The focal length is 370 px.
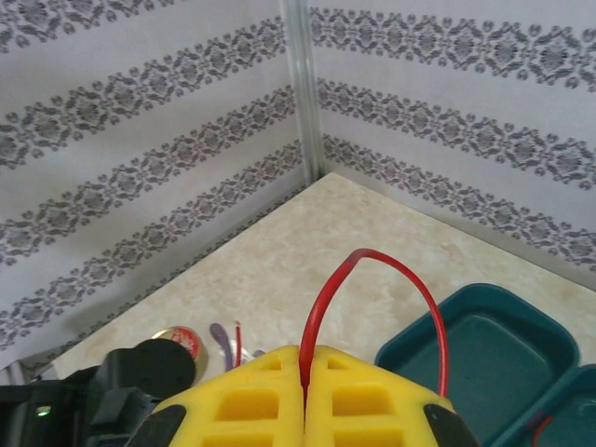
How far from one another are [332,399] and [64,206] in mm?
642

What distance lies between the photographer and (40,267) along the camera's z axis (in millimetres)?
596

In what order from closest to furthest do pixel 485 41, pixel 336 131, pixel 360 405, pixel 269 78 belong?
pixel 360 405, pixel 485 41, pixel 269 78, pixel 336 131

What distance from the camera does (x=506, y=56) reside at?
499 millimetres

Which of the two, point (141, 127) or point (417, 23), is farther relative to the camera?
point (141, 127)

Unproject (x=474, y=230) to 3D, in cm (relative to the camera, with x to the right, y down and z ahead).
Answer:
(33.6, 0.6, 69.5)

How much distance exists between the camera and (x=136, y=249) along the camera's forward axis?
2.314ft

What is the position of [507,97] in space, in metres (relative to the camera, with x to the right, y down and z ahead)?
(0.304, -0.189, 0.525)

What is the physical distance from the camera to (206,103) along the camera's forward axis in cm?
67.5

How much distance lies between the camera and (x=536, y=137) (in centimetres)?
52.5

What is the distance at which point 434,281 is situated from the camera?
2.096 feet

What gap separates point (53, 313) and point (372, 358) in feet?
1.832

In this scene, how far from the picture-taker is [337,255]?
0.716 metres

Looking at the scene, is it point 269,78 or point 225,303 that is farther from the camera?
point 269,78

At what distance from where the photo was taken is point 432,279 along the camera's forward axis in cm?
64.3

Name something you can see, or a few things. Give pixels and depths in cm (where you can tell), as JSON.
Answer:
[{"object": "red cable", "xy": [321, 298]}, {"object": "teal bins", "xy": [507, 349], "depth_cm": 52.7}]

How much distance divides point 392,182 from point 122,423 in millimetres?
659

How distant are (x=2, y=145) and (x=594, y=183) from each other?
81.5 centimetres
